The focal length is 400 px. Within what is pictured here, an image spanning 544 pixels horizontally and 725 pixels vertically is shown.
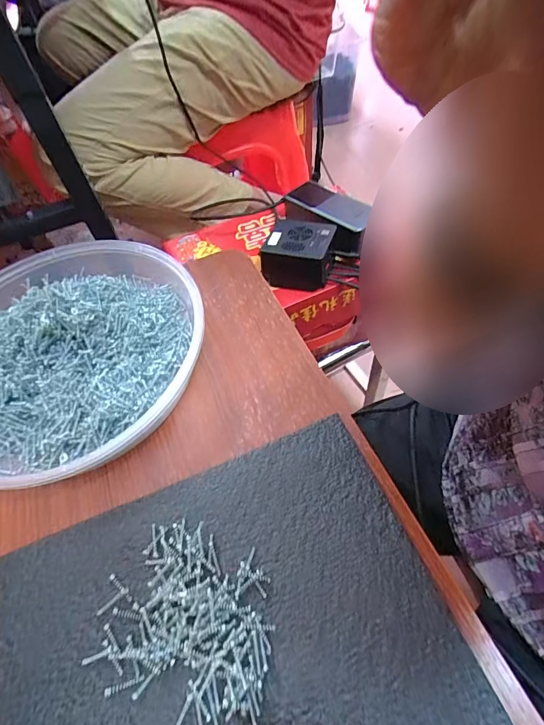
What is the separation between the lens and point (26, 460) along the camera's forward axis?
11.64 inches

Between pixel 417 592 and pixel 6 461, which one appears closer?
pixel 417 592

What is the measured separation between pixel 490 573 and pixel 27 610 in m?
0.328

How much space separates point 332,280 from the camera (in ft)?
1.594

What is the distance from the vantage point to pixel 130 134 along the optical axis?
0.590 metres

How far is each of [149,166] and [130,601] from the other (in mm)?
617

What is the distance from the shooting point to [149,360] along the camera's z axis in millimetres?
329

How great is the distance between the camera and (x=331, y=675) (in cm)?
20.7

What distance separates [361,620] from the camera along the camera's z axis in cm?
21.9

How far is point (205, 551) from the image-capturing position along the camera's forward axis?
9.63 inches

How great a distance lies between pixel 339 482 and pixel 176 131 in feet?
2.001

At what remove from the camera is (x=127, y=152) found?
1.974ft

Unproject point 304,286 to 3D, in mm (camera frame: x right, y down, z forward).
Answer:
(40, -92, 484)

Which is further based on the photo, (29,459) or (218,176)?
(218,176)

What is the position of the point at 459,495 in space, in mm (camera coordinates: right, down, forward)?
(160, 114, 339)

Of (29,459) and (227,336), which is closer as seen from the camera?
(29,459)

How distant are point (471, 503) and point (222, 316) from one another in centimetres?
27.1

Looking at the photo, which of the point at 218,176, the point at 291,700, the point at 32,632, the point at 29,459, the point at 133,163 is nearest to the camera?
the point at 291,700

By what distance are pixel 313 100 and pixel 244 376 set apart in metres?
1.218

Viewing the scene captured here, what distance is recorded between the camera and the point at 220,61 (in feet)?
1.918

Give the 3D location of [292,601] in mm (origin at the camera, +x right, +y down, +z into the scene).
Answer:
(12, 137, 228)

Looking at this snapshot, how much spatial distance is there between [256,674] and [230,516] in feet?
0.272

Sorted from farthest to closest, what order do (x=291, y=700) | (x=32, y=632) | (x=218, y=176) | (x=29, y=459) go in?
1. (x=218, y=176)
2. (x=29, y=459)
3. (x=32, y=632)
4. (x=291, y=700)
